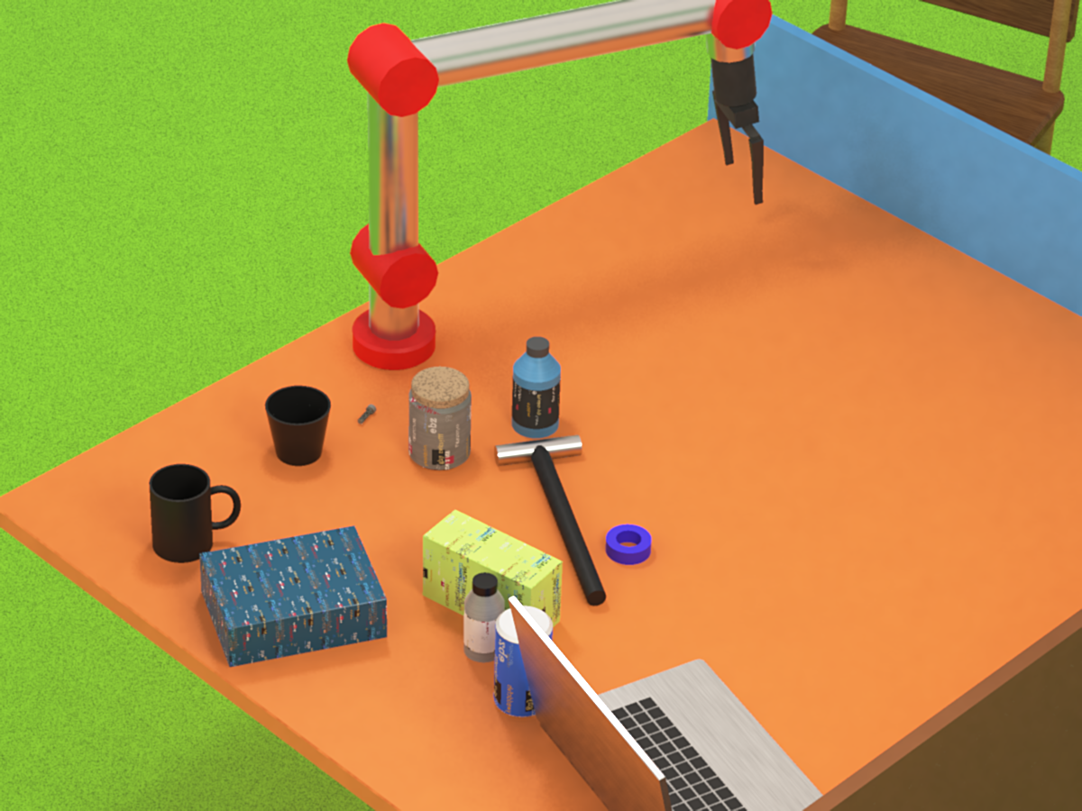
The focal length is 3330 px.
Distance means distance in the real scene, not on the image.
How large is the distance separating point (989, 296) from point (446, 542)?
3.298 feet

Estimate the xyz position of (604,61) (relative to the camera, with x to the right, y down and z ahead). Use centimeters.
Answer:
(12.0, -65.0, 629.0)

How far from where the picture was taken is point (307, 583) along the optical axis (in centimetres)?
398.2

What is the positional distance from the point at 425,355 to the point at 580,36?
1.575ft

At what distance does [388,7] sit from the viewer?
6.43m

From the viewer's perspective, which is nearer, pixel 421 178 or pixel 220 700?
pixel 220 700

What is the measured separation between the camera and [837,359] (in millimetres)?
4478

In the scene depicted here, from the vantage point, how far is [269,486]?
422.7 centimetres

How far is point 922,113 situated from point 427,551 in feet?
3.54

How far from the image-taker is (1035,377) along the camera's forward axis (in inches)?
175.50

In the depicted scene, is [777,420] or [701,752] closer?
[701,752]

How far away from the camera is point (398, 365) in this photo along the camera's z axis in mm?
4421

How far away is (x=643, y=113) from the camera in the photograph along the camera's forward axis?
20.164ft

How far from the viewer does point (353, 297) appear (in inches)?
222.59

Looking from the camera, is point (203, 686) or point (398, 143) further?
point (203, 686)

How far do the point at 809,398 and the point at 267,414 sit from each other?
0.72 m

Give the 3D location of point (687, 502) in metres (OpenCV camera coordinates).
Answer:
(0.186, 0.123, 4.224)
